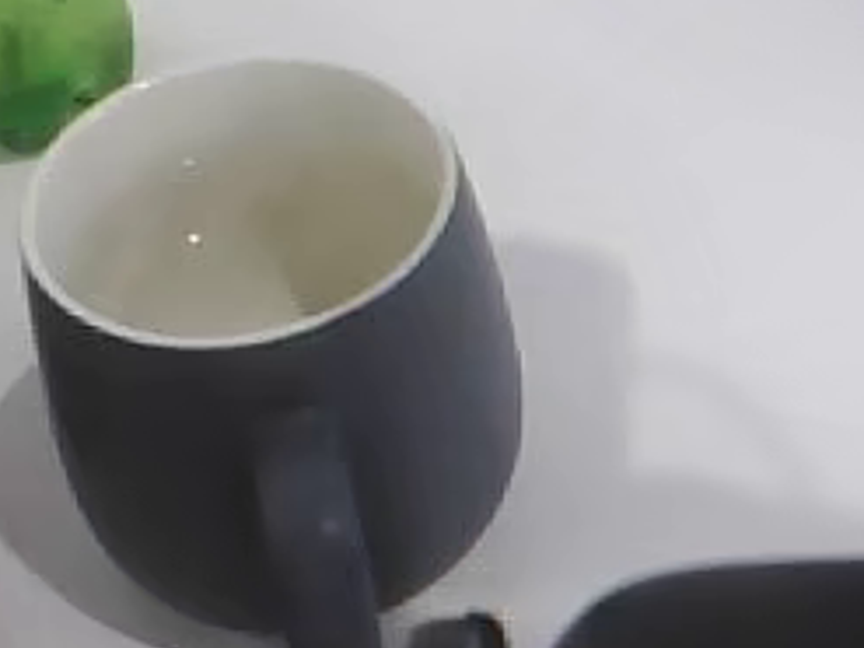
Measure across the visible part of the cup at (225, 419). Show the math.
Real size: about 8.9 cm
Edge pixels: (59, 457), (517, 355)
Apparent size = sqrt((517 - 59)^2 + (457 - 355)^2) = 469 px
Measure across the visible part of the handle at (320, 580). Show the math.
Real size: about 1.5 cm
Edge pixels: (280, 589), (368, 570)
Apparent size = sqrt((368 - 280)^2 + (589 - 570)^2) = 90 px
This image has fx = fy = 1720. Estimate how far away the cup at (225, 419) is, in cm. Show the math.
Depth = focal length * real size / apparent size = 1720 * 8.9 / 469 = 32.6 cm
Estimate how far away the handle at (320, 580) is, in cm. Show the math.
Depth = focal length * real size / apparent size = 1720 * 1.5 / 90 = 28.7 cm
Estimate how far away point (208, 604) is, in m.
0.325
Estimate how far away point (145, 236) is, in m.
0.339
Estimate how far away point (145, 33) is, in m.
0.493
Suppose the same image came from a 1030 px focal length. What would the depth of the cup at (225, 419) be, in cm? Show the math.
Depth = focal length * real size / apparent size = 1030 * 8.9 / 469 = 19.5 cm
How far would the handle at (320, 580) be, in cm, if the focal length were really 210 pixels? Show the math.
Depth = focal length * real size / apparent size = 210 * 1.5 / 90 = 3.5 cm
